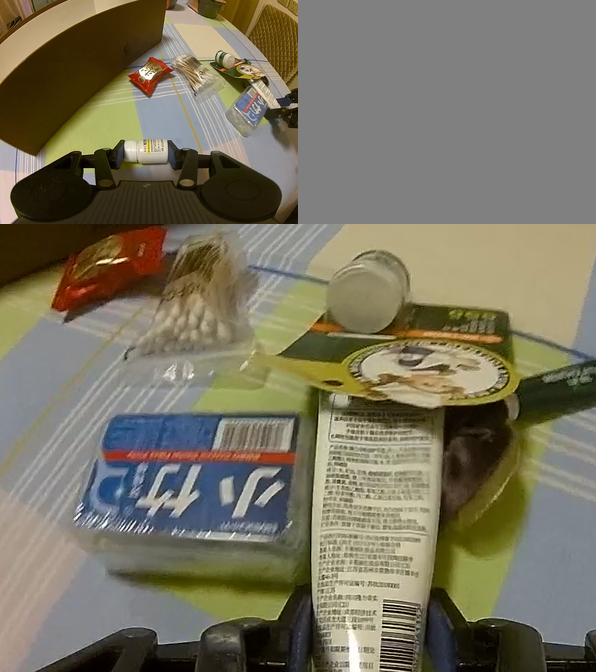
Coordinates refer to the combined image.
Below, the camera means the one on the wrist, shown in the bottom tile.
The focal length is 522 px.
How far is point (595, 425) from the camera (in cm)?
21.3
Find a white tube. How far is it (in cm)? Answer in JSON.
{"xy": [371, 552], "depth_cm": 13.5}
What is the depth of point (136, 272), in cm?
25.7
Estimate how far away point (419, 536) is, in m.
0.137
